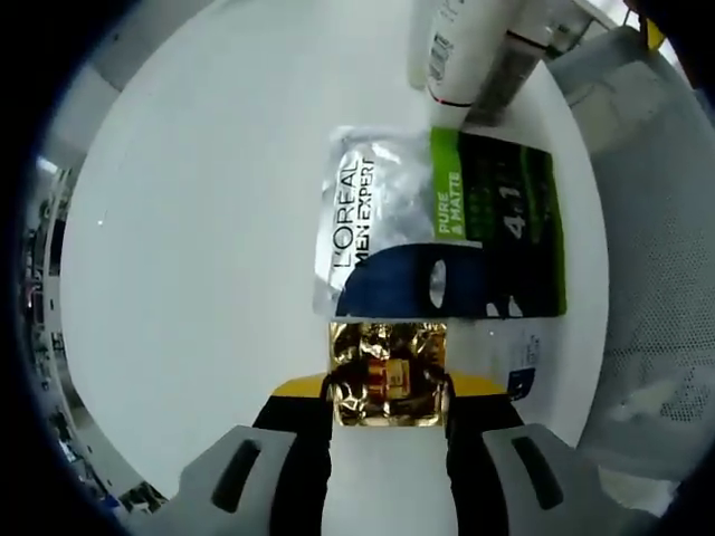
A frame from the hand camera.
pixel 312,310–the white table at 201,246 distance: 0.10 meters.
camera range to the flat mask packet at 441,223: 0.12 meters.
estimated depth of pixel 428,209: 0.13 meters.
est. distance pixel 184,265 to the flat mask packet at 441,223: 0.18 meters.
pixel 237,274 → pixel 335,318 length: 0.07 meters.
